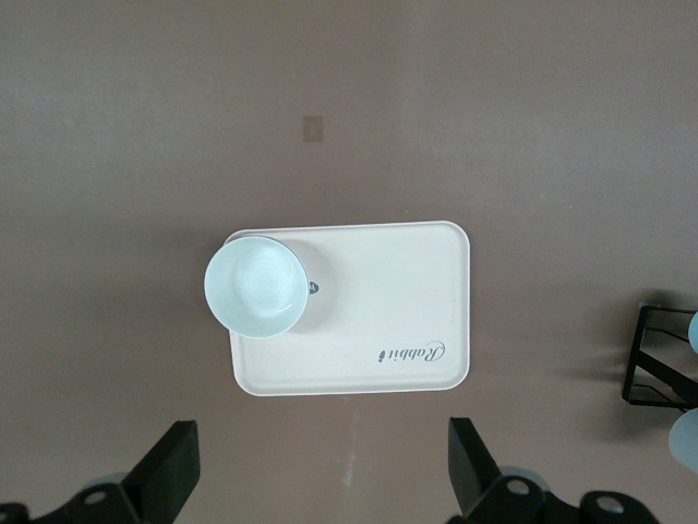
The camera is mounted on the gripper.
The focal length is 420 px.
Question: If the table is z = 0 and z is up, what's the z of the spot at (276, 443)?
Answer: 0.0 in.

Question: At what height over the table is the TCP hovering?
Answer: 14.7 in.

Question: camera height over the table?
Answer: 20.6 in.

